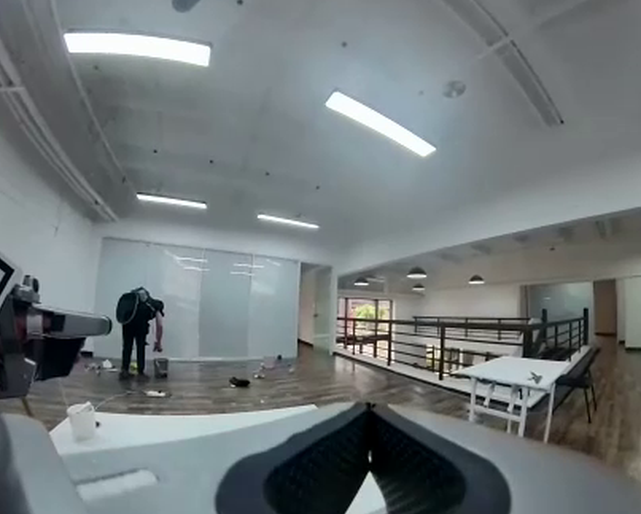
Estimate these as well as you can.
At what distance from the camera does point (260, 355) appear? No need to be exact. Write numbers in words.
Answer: sixteen feet
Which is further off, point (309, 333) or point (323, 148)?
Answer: point (309, 333)
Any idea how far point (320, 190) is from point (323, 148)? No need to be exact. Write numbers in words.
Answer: four feet
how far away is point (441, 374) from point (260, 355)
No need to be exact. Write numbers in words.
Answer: twelve feet
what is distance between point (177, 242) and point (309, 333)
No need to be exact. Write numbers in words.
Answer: twelve feet
